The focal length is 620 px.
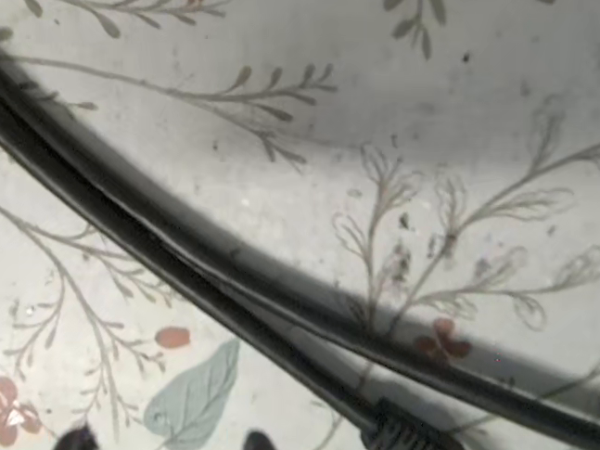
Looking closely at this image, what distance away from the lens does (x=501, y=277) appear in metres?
0.157

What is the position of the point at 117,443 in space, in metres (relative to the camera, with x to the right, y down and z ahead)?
(-0.048, 0.051, 0.163)

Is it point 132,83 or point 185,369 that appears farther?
point 185,369

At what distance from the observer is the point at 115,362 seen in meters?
0.156

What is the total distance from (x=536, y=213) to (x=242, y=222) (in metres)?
0.064

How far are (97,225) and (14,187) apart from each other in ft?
0.076

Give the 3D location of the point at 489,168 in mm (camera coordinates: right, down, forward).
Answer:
(39, -13, 149)

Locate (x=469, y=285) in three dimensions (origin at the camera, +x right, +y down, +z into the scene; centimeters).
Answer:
(3.6, 1.1, 15.7)

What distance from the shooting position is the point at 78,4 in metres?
0.127

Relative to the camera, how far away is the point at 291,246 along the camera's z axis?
150 millimetres

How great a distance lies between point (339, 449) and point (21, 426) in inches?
3.14

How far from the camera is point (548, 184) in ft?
0.497

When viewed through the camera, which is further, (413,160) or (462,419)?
(462,419)

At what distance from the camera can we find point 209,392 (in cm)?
16.1

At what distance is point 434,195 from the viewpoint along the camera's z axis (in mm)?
150

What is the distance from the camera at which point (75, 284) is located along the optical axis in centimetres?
14.8

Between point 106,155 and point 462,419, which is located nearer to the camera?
point 106,155

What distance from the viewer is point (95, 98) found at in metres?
0.134

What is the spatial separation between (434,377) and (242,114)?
0.070m

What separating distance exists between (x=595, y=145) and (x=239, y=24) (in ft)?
0.263
